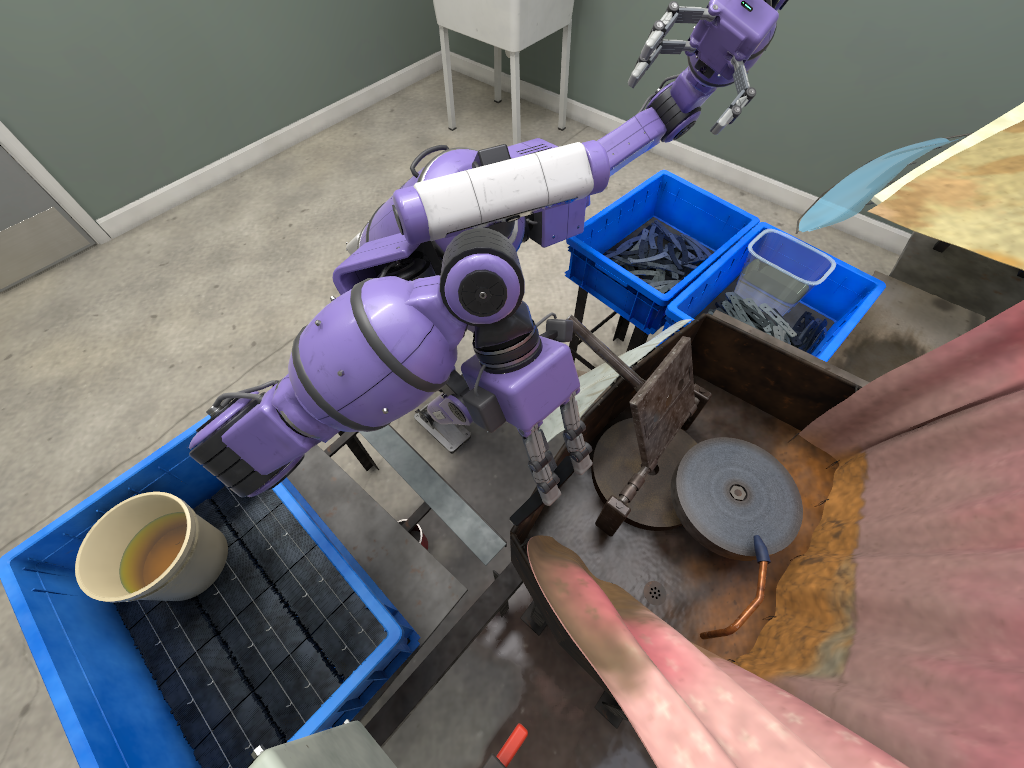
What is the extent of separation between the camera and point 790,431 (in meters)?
0.822

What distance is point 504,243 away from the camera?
1.244 feet

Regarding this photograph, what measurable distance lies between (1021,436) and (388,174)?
258.2 cm

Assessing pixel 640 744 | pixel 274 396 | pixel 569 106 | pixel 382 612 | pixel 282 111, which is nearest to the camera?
pixel 274 396

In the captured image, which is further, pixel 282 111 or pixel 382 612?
pixel 282 111

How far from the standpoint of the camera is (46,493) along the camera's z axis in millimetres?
1497

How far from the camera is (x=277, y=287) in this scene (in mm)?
1993

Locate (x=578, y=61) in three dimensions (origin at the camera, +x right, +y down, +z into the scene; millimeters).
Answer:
(366, -1773, 2478)

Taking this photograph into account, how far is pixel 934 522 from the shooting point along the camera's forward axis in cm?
53.6

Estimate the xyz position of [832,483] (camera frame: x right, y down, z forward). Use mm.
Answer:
(547, 170, 769)

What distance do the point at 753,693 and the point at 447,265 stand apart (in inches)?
19.54

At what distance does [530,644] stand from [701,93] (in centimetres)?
139.2

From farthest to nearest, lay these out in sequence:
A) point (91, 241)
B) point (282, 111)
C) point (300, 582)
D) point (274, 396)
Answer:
point (282, 111), point (91, 241), point (300, 582), point (274, 396)

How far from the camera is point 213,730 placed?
72.4 centimetres

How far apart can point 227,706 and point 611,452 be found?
759 millimetres

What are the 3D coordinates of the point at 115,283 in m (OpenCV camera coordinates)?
(-1.771, -0.449, 2.013)

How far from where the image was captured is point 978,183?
0.952 m

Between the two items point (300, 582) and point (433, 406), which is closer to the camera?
point (300, 582)

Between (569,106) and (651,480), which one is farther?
(569,106)

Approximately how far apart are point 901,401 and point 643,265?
27.71 inches

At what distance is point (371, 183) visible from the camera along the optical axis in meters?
2.394

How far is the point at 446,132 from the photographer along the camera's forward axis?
2654 mm

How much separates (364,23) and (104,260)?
73.13 inches
